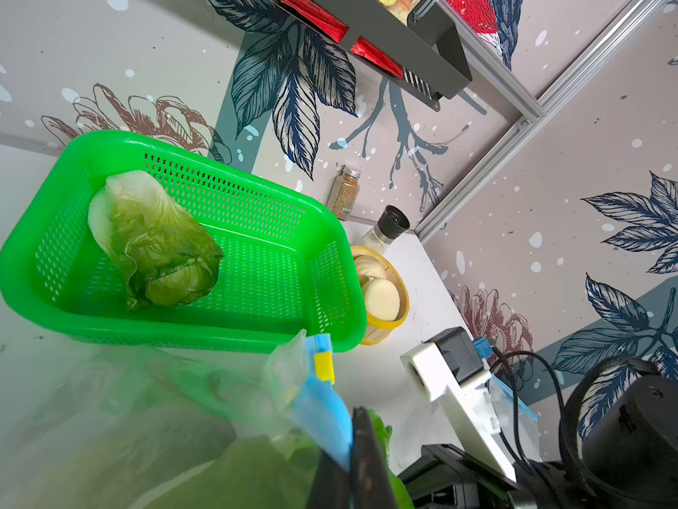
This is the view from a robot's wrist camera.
Operator: Report the depth value at pixel (x=3, y=42). Measure in cm. Answer in JSON.
Robot: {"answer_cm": 37.1}
Operator: Which is the more faraway one, pixel (x=567, y=113) or pixel (x=320, y=271)? Answer in JSON.
Robot: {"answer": "pixel (x=567, y=113)"}
Operator: Give the 3D distance separating pixel (x=3, y=42) and pixel (x=320, y=271). Measure in cm. Answer in JSON.
Robot: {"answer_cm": 48.6}
Operator: Depth check: is pixel (x=93, y=239) in front of pixel (x=384, y=158) from the camera's point of view? Answer in JSON.
Robot: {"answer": true}
Operator: camera to pixel (x=494, y=139) distance pls
Measure in cm. Answer in JSON.
Robot: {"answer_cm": 81.5}
Operator: dist pixel (x=471, y=237) to pixel (x=93, y=239)? Measure in cm. Answer in JSON.
Robot: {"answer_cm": 83.6}
Operator: In this image, is pixel (x=471, y=237) over 200 cm away from the camera? Answer in JSON.
Robot: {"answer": false}
